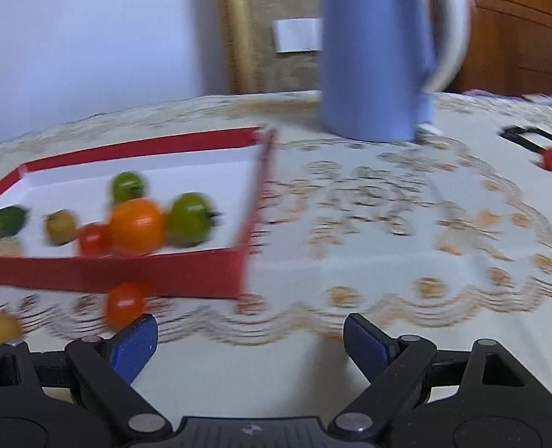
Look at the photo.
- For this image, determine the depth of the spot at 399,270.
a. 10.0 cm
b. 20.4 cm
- b.
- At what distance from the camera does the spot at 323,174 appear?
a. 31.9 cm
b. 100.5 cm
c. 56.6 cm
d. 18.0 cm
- a.
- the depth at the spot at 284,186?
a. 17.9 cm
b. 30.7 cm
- b.
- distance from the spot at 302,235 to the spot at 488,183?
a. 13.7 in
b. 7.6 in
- b.
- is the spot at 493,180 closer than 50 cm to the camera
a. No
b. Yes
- b.
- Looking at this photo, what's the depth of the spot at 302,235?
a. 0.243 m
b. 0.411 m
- a.
